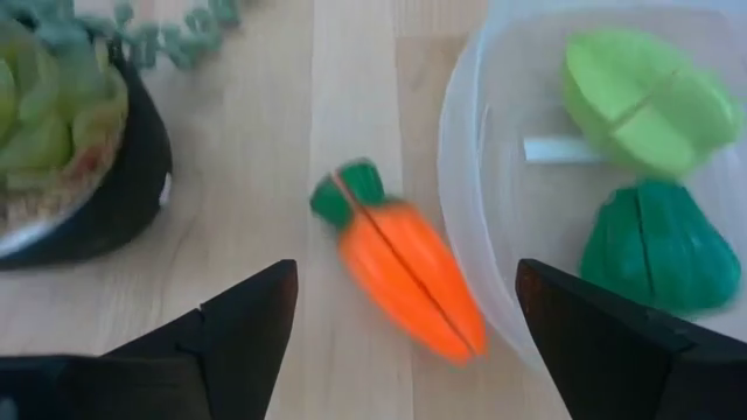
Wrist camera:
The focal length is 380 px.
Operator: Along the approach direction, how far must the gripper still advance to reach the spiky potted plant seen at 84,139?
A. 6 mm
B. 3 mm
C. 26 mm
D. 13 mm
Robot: C. 26 mm
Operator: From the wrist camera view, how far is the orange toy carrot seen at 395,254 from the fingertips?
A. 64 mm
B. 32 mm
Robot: B. 32 mm
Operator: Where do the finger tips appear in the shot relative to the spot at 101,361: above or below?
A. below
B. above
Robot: B. above
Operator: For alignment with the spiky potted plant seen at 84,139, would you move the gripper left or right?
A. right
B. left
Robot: B. left
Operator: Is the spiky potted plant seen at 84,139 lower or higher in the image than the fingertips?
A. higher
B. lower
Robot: A. higher
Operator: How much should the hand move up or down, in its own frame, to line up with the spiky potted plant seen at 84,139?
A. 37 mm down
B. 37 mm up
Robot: B. 37 mm up
